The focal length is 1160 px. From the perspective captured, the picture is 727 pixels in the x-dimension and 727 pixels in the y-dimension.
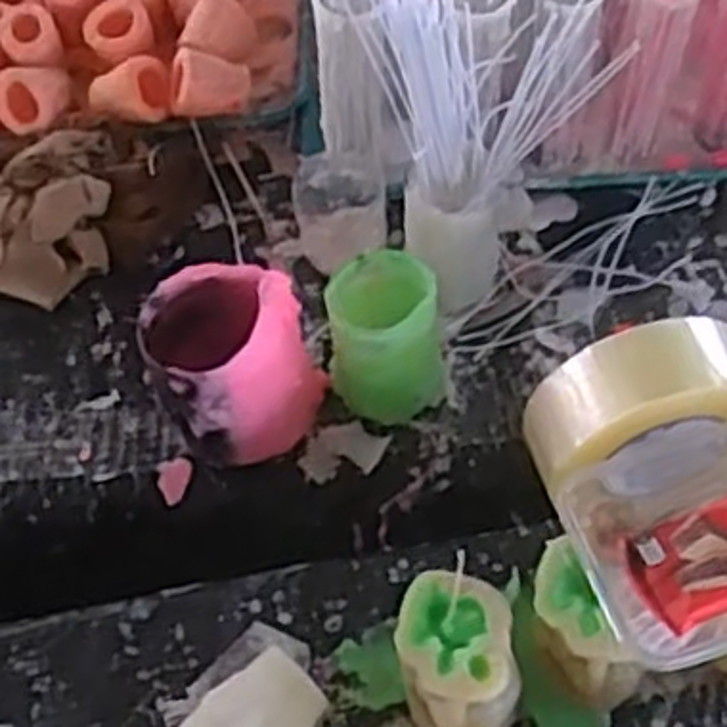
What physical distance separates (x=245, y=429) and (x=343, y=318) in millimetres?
88

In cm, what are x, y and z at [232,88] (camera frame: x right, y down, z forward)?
(-9.6, -20.2, 84.8)

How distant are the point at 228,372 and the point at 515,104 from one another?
9.43 inches

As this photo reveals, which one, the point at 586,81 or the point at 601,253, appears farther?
the point at 601,253

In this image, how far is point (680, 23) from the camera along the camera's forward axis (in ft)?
2.432

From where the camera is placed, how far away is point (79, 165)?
2.693 ft

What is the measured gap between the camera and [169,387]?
663 millimetres

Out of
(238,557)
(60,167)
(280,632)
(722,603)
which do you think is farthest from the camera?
(60,167)

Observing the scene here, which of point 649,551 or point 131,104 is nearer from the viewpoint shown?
point 649,551

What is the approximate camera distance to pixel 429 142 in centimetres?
71.1

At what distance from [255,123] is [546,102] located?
0.254 m

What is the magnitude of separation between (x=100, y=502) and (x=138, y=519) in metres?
0.026

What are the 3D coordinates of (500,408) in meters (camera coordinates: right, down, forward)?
(0.087, 0.029, 0.737)

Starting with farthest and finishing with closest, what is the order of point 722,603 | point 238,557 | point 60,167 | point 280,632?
point 60,167, point 238,557, point 280,632, point 722,603

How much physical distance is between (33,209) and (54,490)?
0.202m

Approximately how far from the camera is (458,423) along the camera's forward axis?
74.7 centimetres

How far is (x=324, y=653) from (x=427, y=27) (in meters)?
0.361

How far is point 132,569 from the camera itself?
2.464 feet

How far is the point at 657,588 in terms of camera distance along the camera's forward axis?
1.791 ft

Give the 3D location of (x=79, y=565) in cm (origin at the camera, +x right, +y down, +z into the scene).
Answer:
(-18.4, 13.0, 75.2)

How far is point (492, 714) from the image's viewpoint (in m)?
0.605

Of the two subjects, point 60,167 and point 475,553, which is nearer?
point 475,553

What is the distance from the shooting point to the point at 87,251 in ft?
2.673
